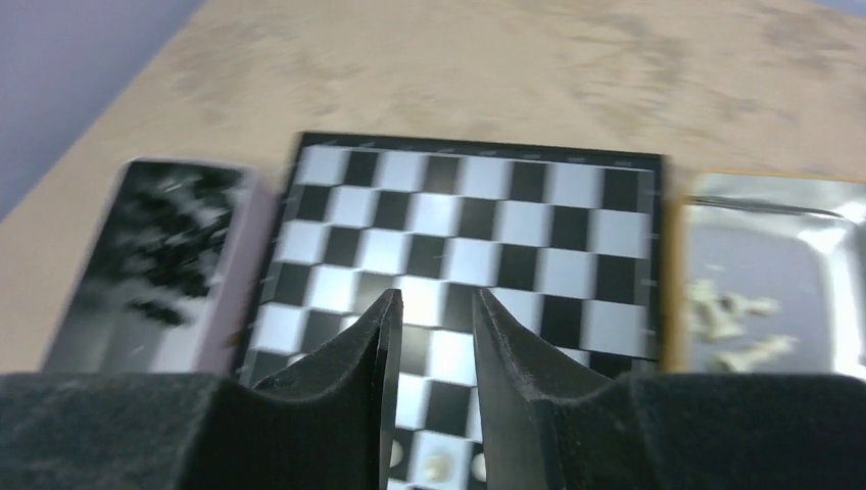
- the metal tray at (771, 229) side relative to gripper (left/right): right
- the metal tray at (771, 229) approach depth from the gripper tips: 0.112m
- gripper advance to level with the black-and-white checked chessboard at (434, 218): 0.134m
- the black-and-white checked chessboard at (434, 218) offset left or right of the gripper: 0.003m left
